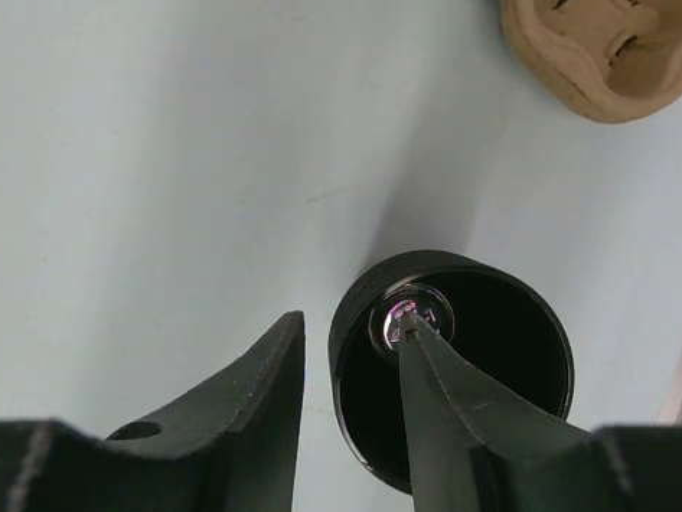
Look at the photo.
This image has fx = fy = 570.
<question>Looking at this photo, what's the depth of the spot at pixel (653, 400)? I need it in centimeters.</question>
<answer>Roughly 35.9 centimeters from the viewpoint.</answer>
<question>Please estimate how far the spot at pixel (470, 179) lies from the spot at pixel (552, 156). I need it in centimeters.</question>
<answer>Best guess: 5.3 centimeters.</answer>
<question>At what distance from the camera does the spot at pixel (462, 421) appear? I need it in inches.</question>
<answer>The depth is 3.1 inches.</answer>
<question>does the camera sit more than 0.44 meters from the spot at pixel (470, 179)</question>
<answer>No.</answer>
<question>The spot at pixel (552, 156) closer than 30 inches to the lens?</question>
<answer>Yes.</answer>
